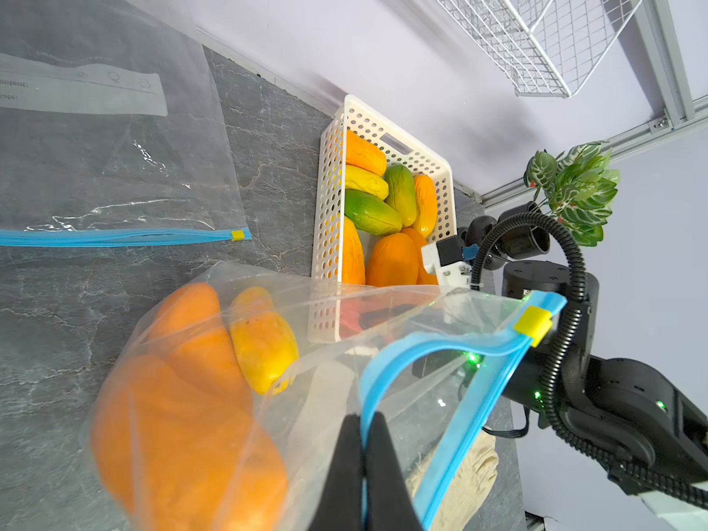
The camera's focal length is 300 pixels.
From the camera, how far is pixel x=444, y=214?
54.3 centimetres
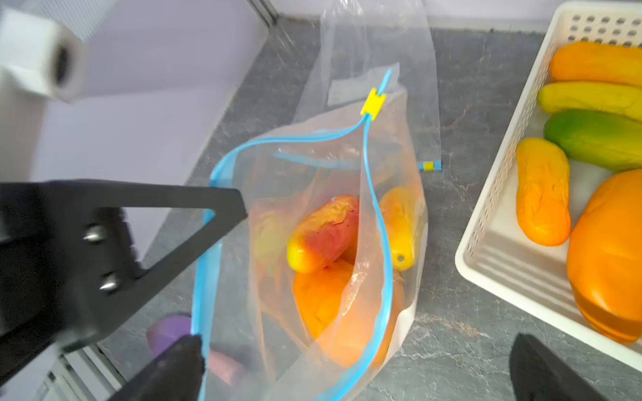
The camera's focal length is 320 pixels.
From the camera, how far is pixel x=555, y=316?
26.7 centimetres
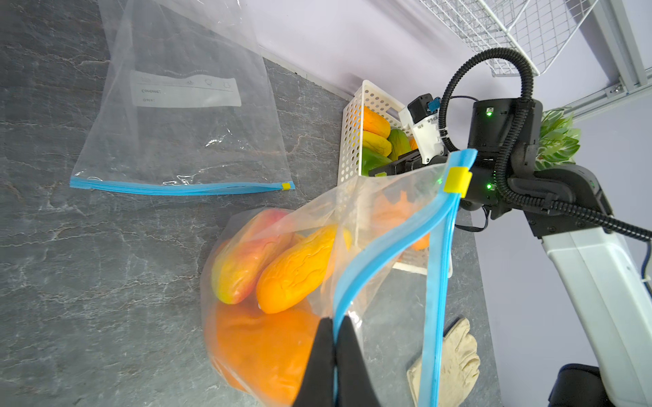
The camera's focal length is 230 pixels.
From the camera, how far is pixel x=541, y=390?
56.9 centimetres
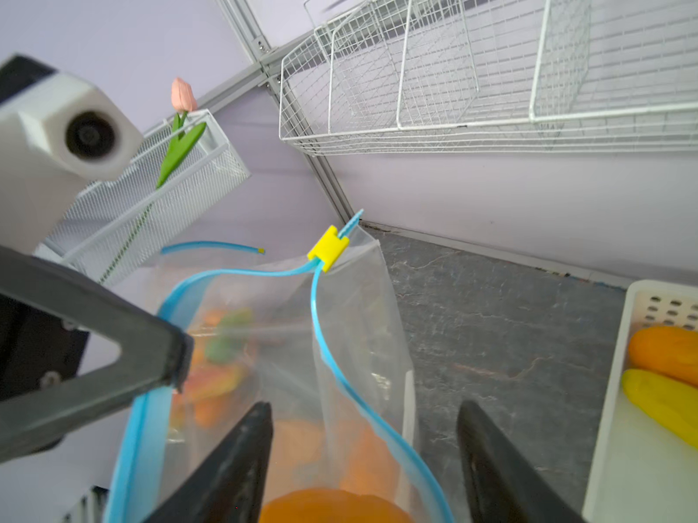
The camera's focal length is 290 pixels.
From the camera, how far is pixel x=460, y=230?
54.7 centimetres
